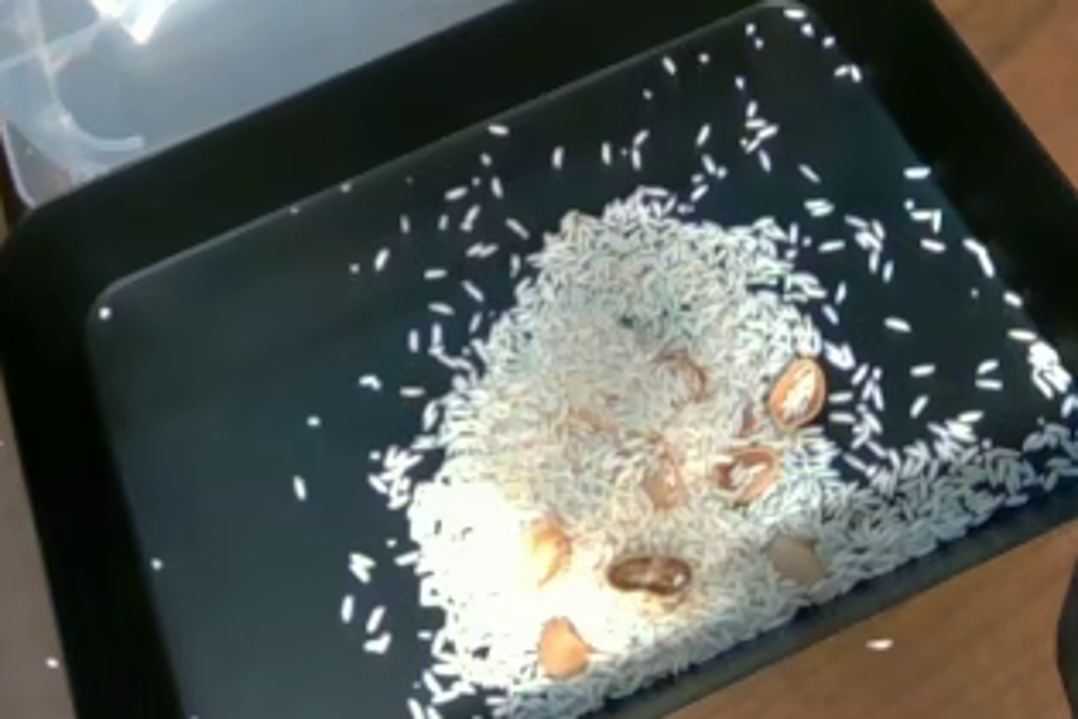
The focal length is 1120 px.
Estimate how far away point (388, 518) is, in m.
0.296
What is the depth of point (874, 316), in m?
0.301
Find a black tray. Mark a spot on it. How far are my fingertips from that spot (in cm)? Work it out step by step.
Where the fingertips would meet: at (497, 626), depth: about 9.5 cm
Black tray: at (179, 244), depth: about 33.5 cm
Ahead = object depth - fingertip depth = 33.5 - 9.5 = 24.0 cm
Right of the fingertips: about -9.6 cm
Down from the fingertips: about -2.7 cm
Total distance = sqrt(ahead^2 + right^2 + down^2) = sqrt(24.0^2 + (-9.6)^2 + (-2.7)^2) = 26.0 cm
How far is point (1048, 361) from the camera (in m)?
0.290
